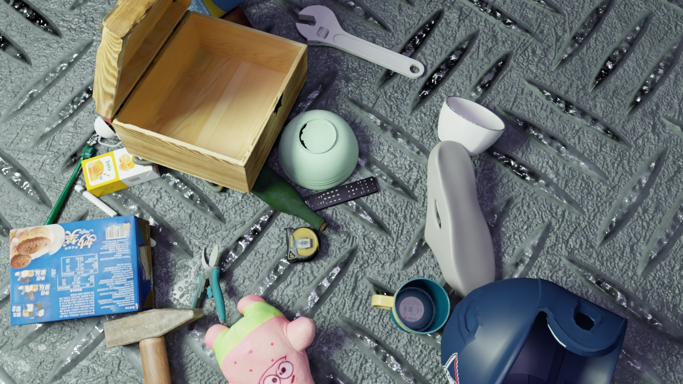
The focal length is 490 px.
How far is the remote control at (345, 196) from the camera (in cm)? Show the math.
Edges: (307, 204), (377, 183)
Physical span across the line of sight ≈ 13.2 cm
Apparent span = √((377 - 307)² + (204 - 183)²) = 73 px
Depth = focal length · physical span / apparent span = 490 · 13.2 / 73 = 88.6 cm
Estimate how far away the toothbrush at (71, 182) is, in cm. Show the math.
Edges: (92, 146), (50, 224)
Physical span across the line of sight ≈ 15.9 cm
Apparent span = √((92 - 50)² + (224 - 146)²) = 89 px
Depth = focal length · physical span / apparent span = 490 · 15.9 / 89 = 87.5 cm
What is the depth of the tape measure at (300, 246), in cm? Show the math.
Edges: (302, 227), (302, 262)
Physical span across the line of sight ≈ 6.0 cm
Apparent span = 262 - 227 = 35 px
Depth = focal length · physical span / apparent span = 490 · 6.0 / 35 = 84.0 cm
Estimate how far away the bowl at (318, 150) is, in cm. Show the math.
Edges: (277, 149), (359, 149)
Physical span across the line of sight ≈ 14.4 cm
Apparent span = 359 - 277 = 82 px
Depth = focal length · physical span / apparent span = 490 · 14.4 / 82 = 86.0 cm
